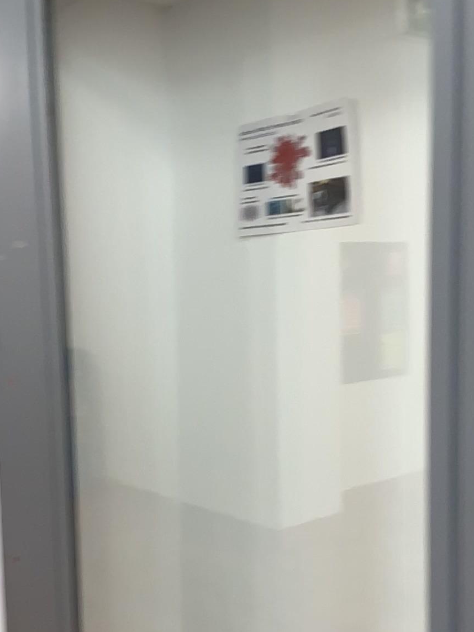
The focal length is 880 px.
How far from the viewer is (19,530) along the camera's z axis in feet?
5.54

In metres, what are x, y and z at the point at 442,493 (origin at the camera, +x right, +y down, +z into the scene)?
(0.22, 0.19, 0.92)

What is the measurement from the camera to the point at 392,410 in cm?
149

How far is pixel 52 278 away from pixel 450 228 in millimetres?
896

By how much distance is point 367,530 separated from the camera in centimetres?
155

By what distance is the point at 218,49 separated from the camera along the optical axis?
1.77 m

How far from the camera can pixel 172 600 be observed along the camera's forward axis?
190 centimetres

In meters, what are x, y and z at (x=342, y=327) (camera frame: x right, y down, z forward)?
(0.19, 0.02, 1.57)

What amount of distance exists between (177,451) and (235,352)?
0.27m

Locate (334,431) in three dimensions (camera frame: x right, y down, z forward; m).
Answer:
(0.18, 0.21, 1.60)

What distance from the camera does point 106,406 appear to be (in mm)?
1772

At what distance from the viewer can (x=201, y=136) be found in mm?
1826

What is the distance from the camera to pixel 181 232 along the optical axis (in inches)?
73.7

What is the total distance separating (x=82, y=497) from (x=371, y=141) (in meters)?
0.88

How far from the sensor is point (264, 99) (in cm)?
169

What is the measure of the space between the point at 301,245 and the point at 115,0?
0.60 meters
